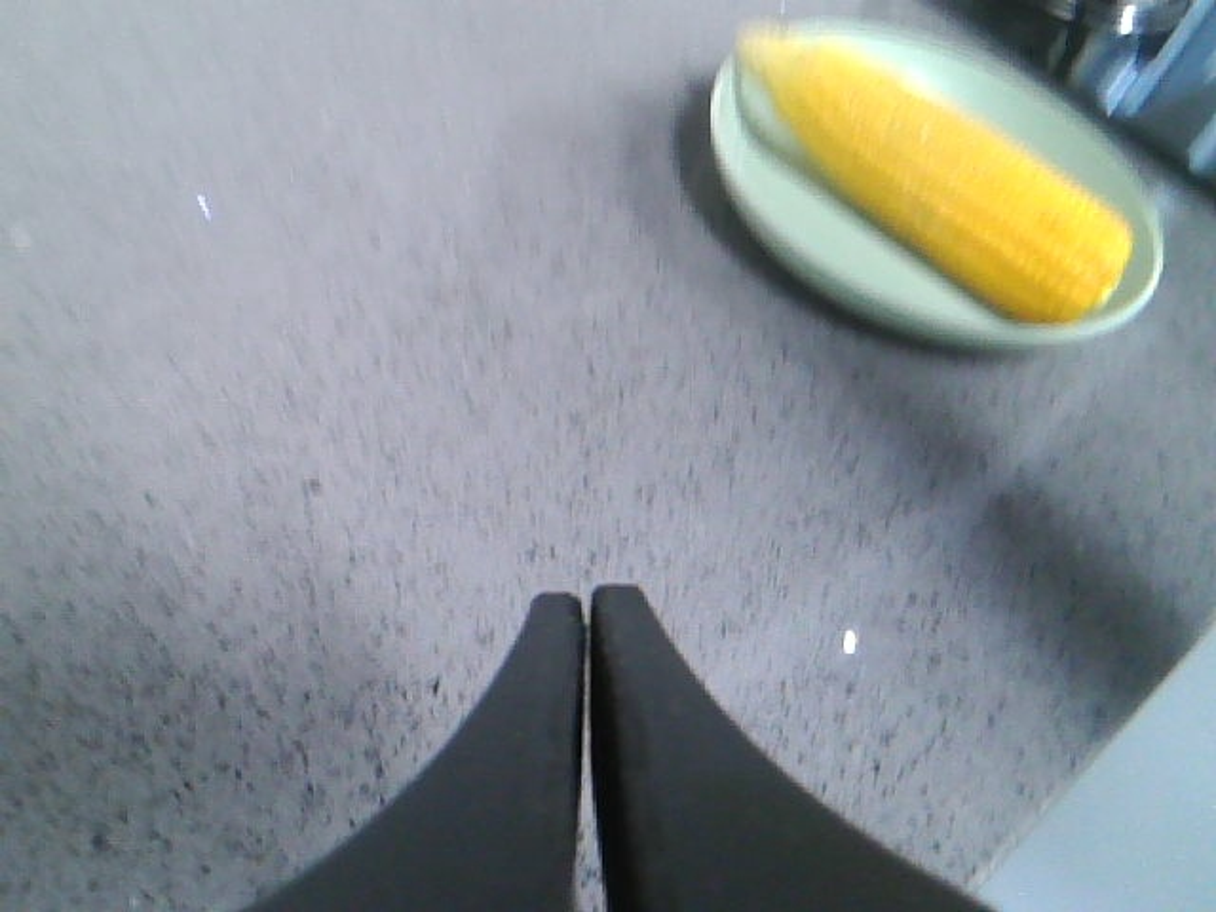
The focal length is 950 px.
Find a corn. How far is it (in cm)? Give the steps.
Location: (945, 170)
Endpoints: (741, 38), (1107, 297)
Apparent size = √((1107 - 741)² + (297 - 38)²) = 448 px
Real size ≈ 18.4 cm
Distance from the camera = focal length · real size / apparent size = 950 · 18.4 / 448 = 39.0 cm
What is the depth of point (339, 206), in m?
0.352
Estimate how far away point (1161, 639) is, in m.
0.301
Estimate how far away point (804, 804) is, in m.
0.073
